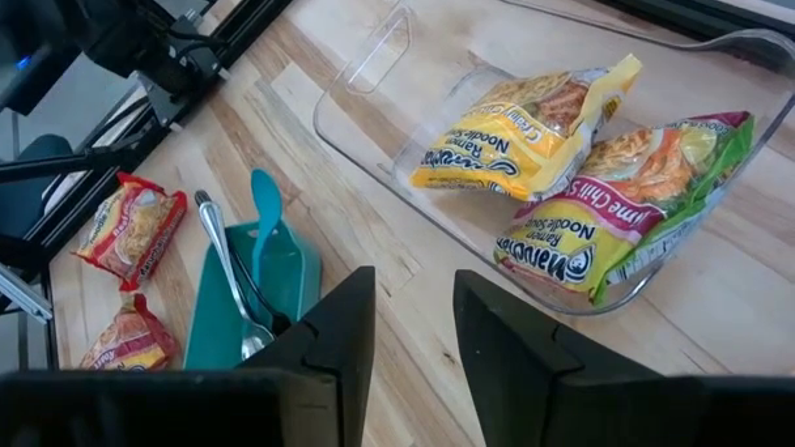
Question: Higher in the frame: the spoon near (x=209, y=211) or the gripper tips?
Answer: the spoon near (x=209, y=211)

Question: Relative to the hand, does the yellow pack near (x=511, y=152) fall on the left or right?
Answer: right

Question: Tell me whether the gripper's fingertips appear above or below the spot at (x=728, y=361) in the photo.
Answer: above

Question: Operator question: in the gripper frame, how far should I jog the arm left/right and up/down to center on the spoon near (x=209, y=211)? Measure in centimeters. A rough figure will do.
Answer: left: 17cm; down: 8cm

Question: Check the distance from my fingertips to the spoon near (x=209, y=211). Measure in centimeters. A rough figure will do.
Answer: approx. 33cm

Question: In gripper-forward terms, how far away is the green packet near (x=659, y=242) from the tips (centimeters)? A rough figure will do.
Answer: approx. 8cm

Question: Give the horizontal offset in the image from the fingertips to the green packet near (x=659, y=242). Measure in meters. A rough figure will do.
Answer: right: 0.12m

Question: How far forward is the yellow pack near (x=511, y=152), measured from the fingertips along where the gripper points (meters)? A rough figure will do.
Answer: approx. 0.17m

